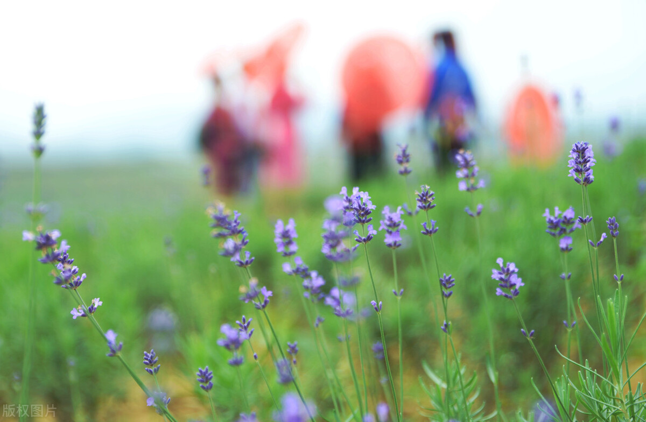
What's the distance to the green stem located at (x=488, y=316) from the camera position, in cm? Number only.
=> 42.2
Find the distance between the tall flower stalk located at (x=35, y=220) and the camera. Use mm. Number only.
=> 478
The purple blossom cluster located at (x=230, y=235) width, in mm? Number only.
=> 24
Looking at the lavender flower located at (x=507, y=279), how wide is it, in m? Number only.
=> 0.018
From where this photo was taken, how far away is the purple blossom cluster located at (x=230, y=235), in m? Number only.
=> 0.411
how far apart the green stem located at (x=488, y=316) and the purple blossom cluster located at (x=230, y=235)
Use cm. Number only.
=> 21.1
